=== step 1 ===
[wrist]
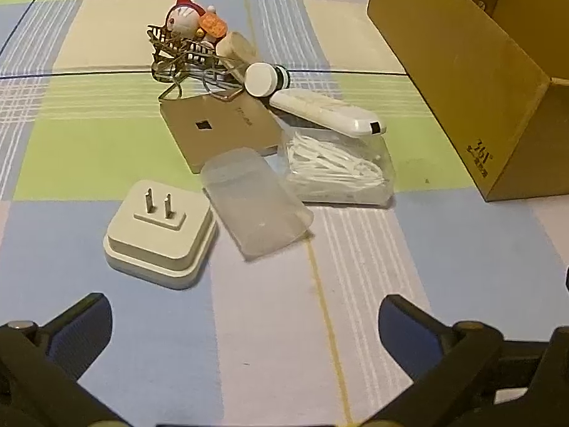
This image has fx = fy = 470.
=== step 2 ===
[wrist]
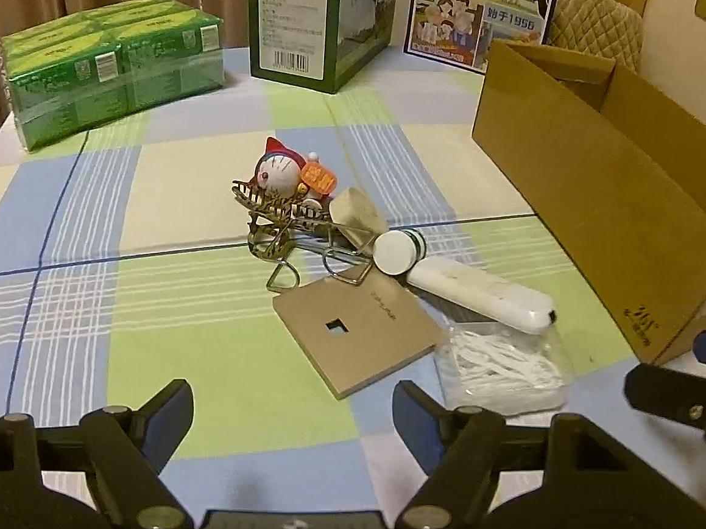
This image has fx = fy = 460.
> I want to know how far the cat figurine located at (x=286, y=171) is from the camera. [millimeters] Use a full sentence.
The depth of the cat figurine located at (x=286, y=171) is 365 mm.
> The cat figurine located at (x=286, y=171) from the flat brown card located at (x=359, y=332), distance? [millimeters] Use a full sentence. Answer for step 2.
Measured point to point, the cat figurine located at (x=286, y=171) and the flat brown card located at (x=359, y=332) are 151 mm apart.
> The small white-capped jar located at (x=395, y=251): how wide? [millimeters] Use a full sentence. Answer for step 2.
To grasp the small white-capped jar located at (x=395, y=251), the gripper must open about 40 mm.
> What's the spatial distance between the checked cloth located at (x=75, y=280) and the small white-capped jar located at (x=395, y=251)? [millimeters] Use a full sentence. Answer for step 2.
The distance from the checked cloth located at (x=75, y=280) to the small white-capped jar located at (x=395, y=251) is 244 mm.
